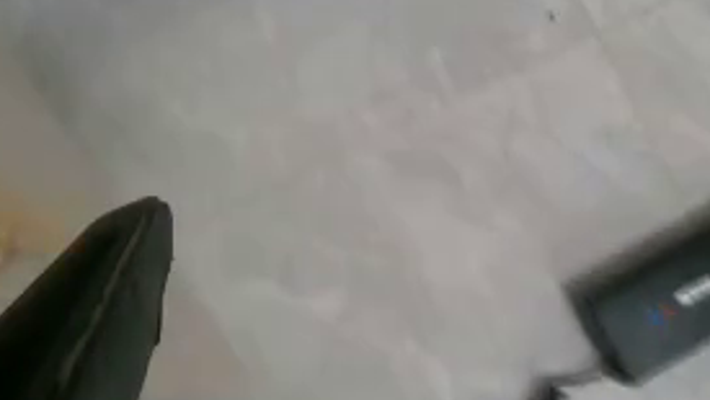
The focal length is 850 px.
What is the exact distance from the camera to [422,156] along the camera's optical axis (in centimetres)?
79.4

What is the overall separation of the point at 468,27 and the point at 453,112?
0.277ft

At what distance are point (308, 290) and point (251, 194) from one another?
10.2 cm

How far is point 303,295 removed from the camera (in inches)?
30.52

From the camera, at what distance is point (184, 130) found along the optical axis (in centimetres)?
78.9

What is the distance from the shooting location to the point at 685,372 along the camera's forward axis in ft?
2.452

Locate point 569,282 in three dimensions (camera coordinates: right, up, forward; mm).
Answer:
(199, -76, 768)

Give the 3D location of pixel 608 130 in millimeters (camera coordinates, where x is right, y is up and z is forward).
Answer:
(242, 67, 791)

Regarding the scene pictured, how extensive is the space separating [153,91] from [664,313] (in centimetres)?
50.1

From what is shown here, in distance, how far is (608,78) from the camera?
2.624 feet

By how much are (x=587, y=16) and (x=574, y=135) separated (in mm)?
119

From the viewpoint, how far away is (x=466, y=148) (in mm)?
794

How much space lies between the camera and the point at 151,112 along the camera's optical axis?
2.582 feet

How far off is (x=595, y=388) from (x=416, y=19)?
1.259 feet

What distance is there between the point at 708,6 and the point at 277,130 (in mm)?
436

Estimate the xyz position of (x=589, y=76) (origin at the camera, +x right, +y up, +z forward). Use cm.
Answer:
(22.6, 12.0, 80.1)

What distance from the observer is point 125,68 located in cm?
78.7

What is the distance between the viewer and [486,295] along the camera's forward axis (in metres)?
0.770
